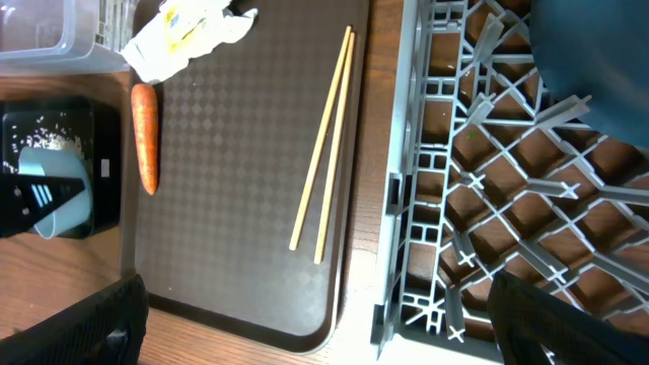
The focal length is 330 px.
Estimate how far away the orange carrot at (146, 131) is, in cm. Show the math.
Real size: about 13.5 cm
Edge pixels: (142, 85), (152, 194)
Size in the image = sqrt((152 - 142)^2 + (194 - 85)^2) = 109 px
Depth = focal length * real size / size in the image = 330 * 13.5 / 109 = 40.9 cm
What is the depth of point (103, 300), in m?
0.080
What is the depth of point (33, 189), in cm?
35.7
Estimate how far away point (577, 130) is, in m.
0.269
